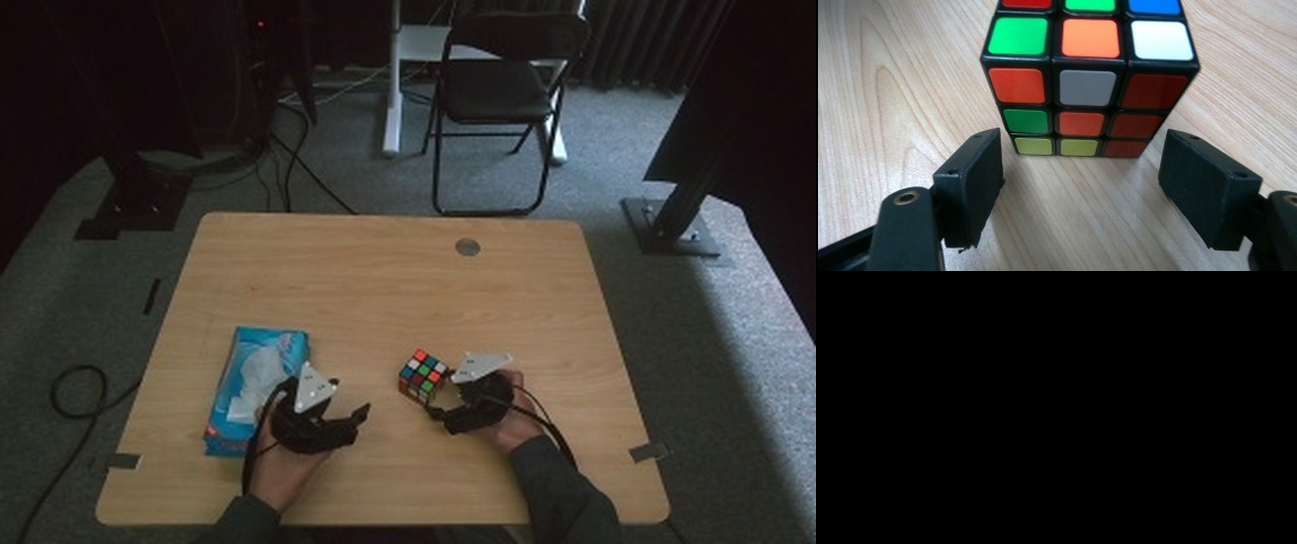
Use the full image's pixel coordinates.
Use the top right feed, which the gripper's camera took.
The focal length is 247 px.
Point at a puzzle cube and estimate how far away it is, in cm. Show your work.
Location: (1089, 79)
Endpoints: (987, 78), (1192, 78)
Span in the image = 1192 - 987 = 205 px
Physical span ≈ 4.9 cm
Depth = focal length * physical span / span in the image = 247 * 4.9 / 205 = 5.9 cm
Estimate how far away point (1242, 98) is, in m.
0.12
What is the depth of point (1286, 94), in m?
0.12
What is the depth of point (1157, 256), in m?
0.09
